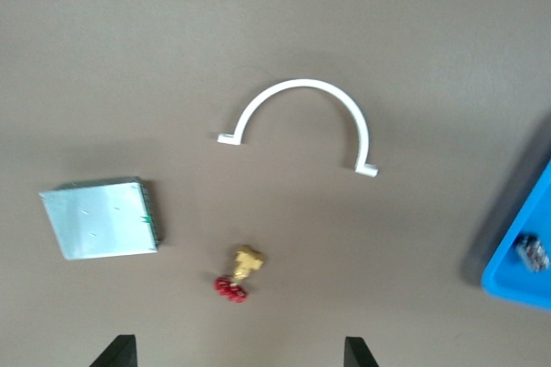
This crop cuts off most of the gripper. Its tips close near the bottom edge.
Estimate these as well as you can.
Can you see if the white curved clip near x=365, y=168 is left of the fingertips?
No
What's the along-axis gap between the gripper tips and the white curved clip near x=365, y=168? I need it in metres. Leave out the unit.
0.277
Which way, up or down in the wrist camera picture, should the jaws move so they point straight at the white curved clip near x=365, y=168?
up
